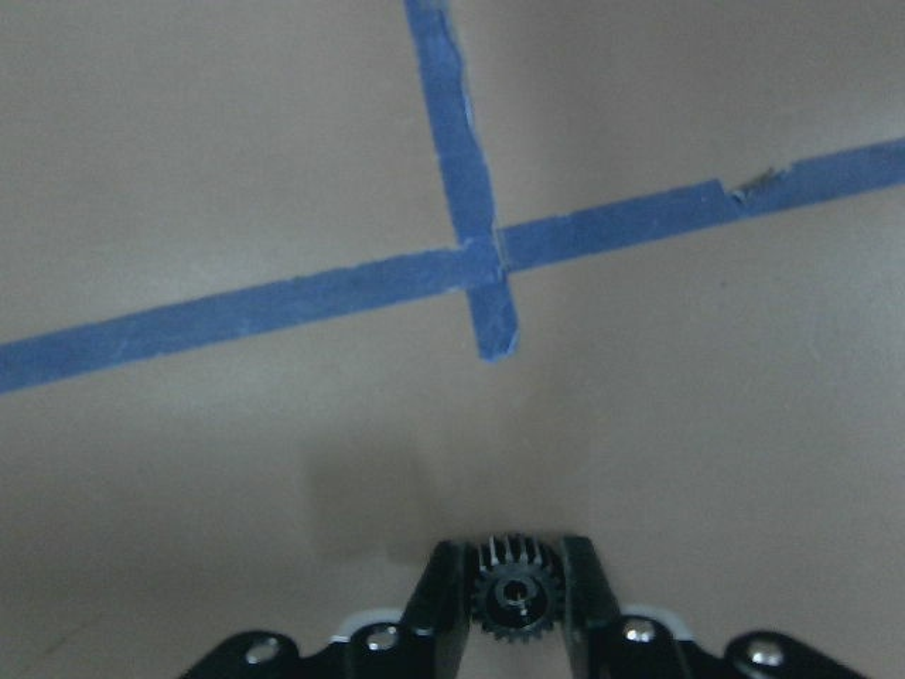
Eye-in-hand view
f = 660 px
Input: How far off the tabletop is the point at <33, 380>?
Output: 0.000m
